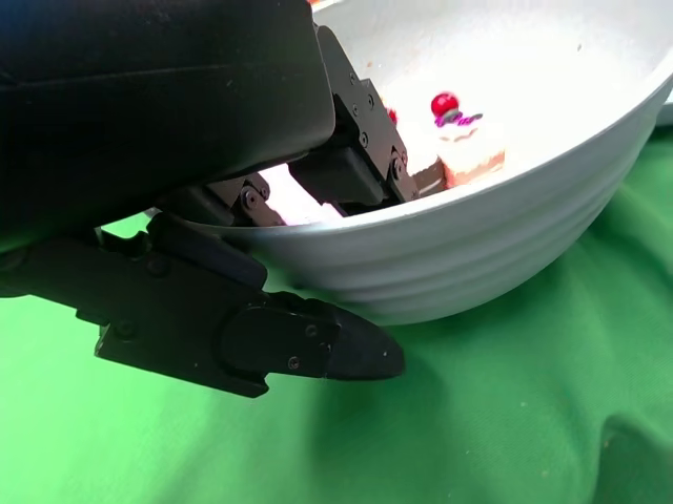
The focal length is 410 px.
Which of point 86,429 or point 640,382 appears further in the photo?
point 86,429

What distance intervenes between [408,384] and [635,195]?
134 millimetres

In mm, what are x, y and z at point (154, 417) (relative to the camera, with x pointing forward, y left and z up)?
(190, 88, -76)

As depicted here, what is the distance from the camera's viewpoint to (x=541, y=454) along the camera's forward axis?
13.1 cm

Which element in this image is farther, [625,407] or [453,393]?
[453,393]

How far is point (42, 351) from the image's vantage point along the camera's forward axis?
24.5cm

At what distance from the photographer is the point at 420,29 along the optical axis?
242 millimetres

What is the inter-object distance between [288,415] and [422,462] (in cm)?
5.7

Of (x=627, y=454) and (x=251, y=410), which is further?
(x=251, y=410)

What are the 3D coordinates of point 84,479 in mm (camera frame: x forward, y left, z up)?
(179, 114, -99)

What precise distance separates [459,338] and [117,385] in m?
0.172

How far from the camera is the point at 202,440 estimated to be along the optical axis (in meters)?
0.174

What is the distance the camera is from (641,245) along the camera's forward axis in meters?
0.165

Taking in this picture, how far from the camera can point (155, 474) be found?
17.1 cm

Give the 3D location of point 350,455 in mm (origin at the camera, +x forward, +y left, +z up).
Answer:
(151, -3, -74)

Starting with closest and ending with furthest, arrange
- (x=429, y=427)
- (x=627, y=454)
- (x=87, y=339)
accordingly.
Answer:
1. (x=627, y=454)
2. (x=429, y=427)
3. (x=87, y=339)

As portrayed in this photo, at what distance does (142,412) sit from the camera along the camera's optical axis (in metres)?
0.194

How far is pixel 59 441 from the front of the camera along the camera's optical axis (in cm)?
19.7

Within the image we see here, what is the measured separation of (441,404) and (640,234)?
4.25 inches

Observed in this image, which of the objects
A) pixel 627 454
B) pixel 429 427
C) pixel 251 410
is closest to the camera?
pixel 627 454

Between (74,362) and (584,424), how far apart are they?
25.1 centimetres

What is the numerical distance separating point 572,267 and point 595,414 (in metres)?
0.063

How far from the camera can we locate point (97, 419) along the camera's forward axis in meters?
0.199
